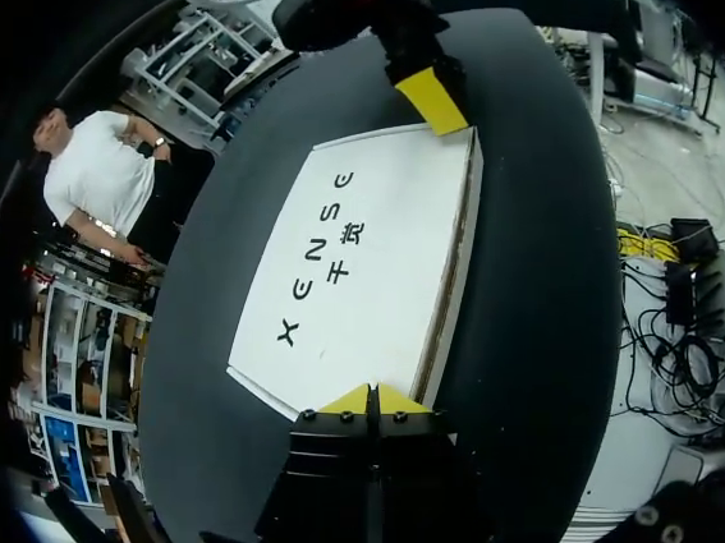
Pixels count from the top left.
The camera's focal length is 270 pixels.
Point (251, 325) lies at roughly 6.9 inches from the camera.
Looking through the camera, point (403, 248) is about 5.2 inches away.
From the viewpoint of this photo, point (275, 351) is 6.1 inches away.
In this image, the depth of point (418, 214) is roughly 5.4 inches.
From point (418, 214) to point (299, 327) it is 3.6 inches.
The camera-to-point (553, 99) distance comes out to 6.5 inches.
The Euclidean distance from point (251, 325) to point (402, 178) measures 5.5 inches.
